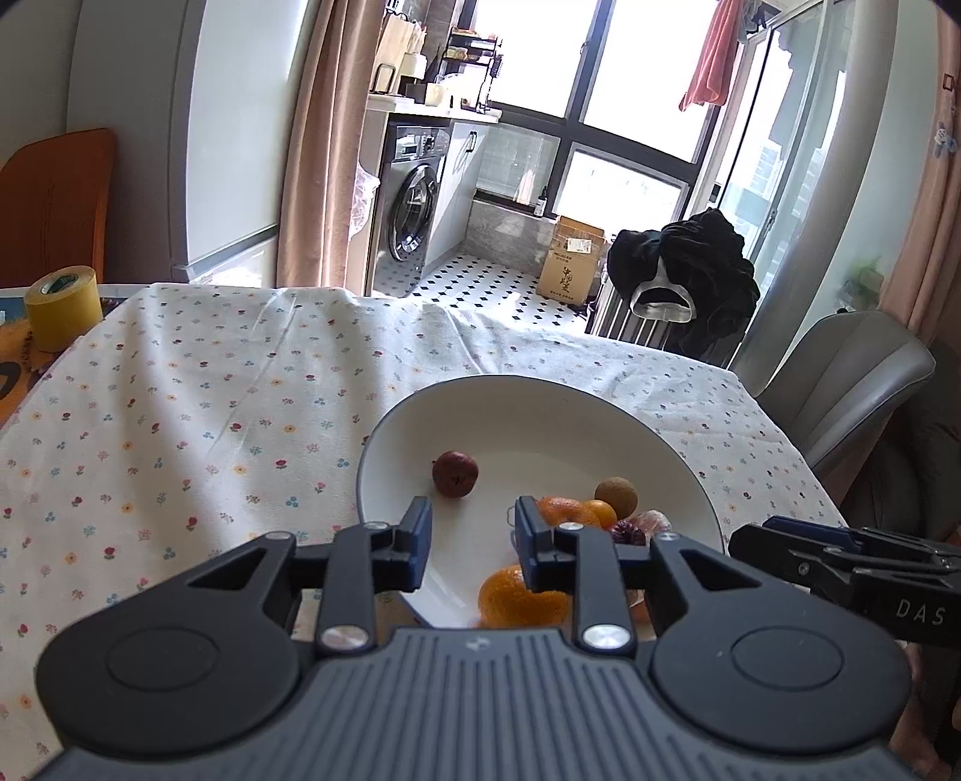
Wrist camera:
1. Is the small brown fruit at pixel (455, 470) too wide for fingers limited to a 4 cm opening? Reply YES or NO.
NO
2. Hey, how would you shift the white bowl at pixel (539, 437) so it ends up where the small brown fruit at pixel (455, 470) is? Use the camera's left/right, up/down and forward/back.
Left: 5.3 cm, then down: 1.4 cm, then back: 5.1 cm
